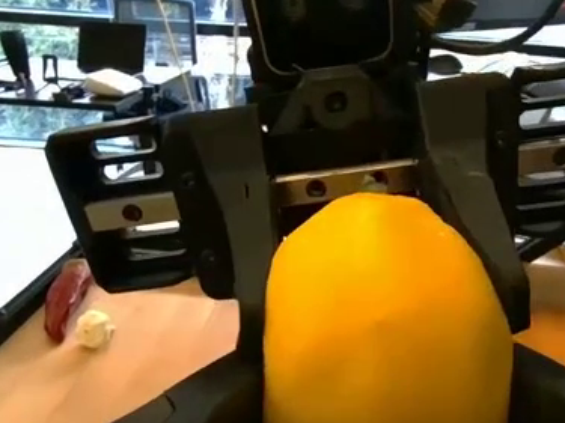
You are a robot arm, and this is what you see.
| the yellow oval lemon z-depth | 76 mm |
